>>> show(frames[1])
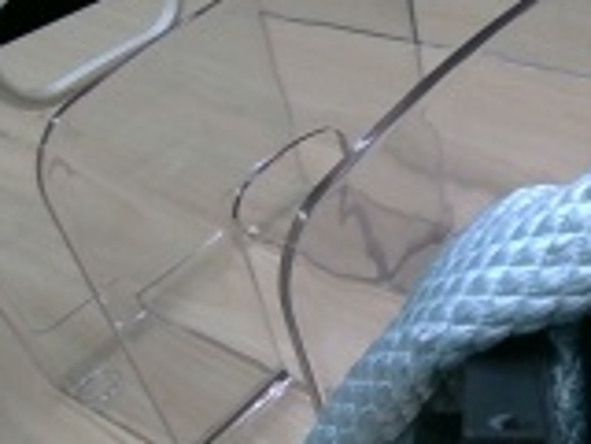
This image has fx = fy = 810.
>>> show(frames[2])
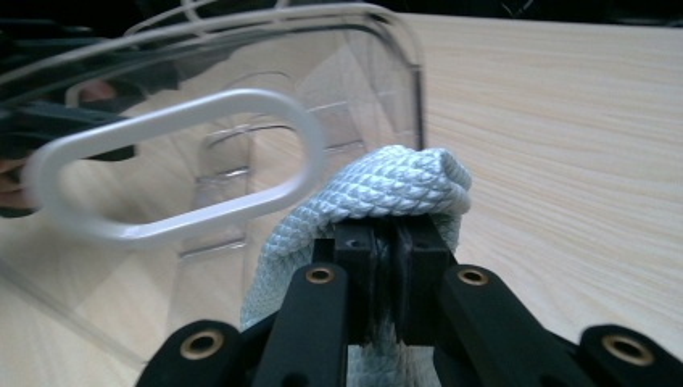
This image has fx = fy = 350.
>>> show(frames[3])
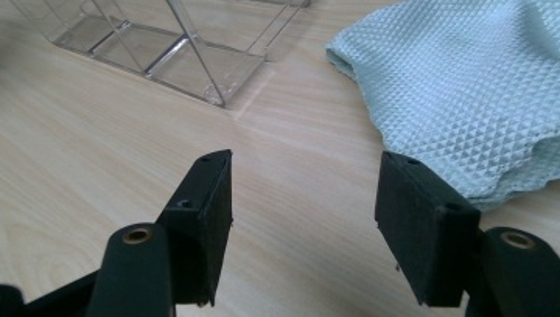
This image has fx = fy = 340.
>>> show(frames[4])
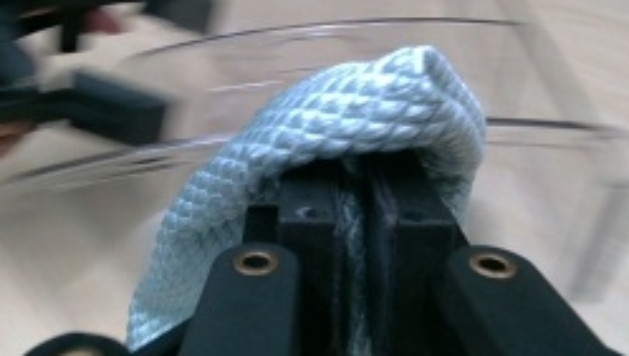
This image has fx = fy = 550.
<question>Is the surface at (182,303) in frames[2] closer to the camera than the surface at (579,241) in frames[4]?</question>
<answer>yep</answer>
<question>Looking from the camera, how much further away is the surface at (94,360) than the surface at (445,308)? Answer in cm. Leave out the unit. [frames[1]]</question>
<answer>24.5</answer>
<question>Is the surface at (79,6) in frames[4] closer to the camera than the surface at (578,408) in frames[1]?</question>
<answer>nope</answer>
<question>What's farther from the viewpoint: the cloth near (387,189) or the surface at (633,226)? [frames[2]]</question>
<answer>surface at (633,226)</answer>
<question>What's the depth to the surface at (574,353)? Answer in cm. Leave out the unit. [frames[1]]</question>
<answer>8.6</answer>
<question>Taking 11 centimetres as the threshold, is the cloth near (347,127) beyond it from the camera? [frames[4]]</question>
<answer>nope</answer>
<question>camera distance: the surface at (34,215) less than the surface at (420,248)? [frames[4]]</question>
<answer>nope</answer>
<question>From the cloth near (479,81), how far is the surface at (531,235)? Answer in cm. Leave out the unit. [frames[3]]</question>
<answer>9.9</answer>
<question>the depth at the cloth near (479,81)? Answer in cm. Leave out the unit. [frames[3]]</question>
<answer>14.6</answer>
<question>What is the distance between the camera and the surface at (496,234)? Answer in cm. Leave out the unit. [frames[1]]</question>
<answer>8.6</answer>
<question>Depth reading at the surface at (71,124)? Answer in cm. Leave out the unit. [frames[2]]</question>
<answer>15.4</answer>
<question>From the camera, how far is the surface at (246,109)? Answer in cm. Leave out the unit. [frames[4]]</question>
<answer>36.6</answer>
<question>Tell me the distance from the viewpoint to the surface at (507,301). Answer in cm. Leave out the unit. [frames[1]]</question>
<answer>8.3</answer>
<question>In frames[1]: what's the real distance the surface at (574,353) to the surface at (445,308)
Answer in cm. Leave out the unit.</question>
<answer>1.6</answer>
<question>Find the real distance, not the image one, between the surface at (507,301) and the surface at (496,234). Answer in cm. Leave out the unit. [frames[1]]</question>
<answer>0.8</answer>
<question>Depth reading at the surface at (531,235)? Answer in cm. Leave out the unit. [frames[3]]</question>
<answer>6.7</answer>
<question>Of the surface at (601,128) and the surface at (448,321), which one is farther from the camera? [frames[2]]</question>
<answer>surface at (601,128)</answer>
